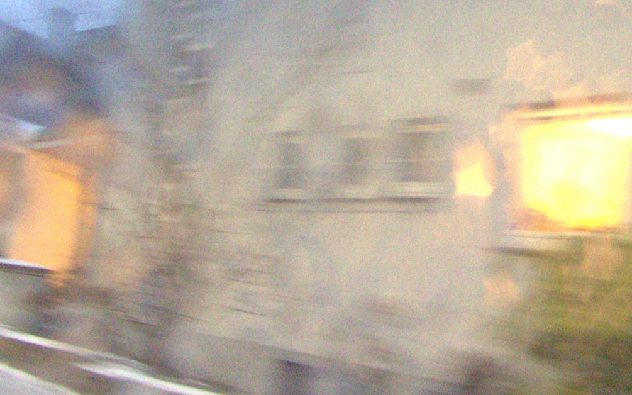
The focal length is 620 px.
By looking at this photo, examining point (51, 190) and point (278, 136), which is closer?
point (278, 136)

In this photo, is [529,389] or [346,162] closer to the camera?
[529,389]

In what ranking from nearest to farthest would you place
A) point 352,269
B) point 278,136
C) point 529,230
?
point 529,230 → point 352,269 → point 278,136

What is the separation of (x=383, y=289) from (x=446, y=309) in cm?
85

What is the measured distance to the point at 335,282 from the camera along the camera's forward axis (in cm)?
700

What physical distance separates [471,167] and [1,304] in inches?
256

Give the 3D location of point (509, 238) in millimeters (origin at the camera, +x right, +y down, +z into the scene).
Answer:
(1800, 349, 5618)

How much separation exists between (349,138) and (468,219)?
1.99 meters

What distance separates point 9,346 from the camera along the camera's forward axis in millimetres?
6789

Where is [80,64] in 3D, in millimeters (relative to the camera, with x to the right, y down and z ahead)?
(-2300, -1247, 6951)

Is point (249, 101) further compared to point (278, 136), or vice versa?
point (249, 101)

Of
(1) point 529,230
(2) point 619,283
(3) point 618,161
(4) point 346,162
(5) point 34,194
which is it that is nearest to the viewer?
(2) point 619,283

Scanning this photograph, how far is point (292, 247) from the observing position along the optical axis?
7.63 metres

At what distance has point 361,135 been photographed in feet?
23.3

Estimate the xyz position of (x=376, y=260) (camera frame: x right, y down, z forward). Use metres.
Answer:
(0.65, 0.64, 6.64)

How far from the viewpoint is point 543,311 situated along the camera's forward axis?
309 centimetres

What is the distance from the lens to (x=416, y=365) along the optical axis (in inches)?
236

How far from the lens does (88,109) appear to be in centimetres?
1783

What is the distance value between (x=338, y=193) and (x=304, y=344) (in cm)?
172

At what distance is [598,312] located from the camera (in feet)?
9.38

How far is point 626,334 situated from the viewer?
2.82 meters

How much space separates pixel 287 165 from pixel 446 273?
2848 millimetres

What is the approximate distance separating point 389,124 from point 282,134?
1787mm
